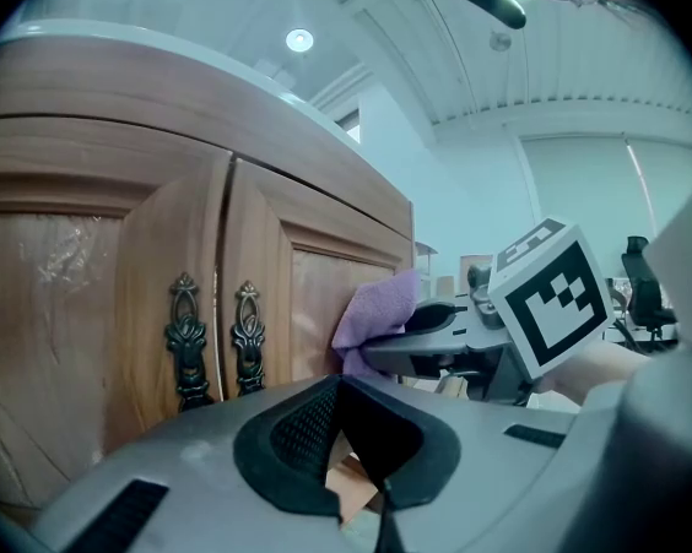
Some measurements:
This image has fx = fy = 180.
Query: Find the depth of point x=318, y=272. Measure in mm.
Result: Around 155 millimetres.
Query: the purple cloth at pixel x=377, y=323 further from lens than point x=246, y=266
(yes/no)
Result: Yes.
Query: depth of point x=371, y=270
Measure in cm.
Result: Close to 21.8 centimetres.
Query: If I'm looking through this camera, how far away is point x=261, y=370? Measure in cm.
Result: About 10.3 centimetres from the camera.
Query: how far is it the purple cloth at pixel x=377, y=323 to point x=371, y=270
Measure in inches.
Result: 3.1 inches
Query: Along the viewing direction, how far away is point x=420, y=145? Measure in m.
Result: Roughly 2.282 metres.
